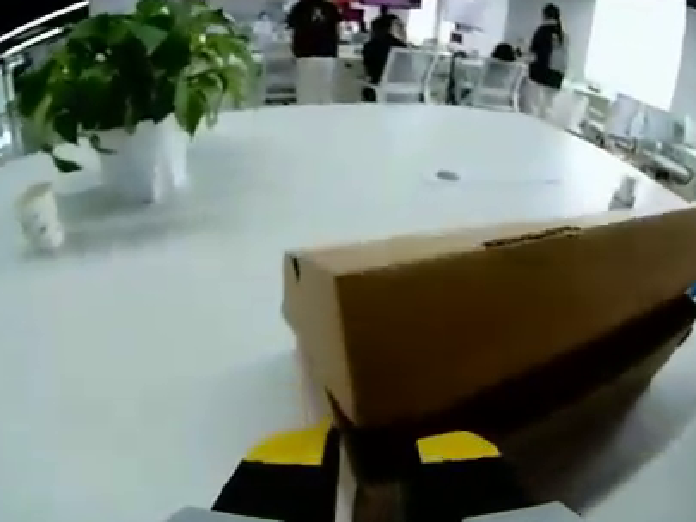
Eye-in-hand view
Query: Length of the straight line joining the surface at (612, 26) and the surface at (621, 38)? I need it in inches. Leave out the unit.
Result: 10
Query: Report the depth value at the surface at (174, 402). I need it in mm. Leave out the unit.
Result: 234
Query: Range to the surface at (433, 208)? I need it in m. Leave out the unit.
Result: 0.48
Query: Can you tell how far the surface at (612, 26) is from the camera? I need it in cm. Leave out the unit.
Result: 346
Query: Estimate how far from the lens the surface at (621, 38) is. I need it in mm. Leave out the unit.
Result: 3402
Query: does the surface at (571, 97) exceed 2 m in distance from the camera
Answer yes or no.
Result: yes
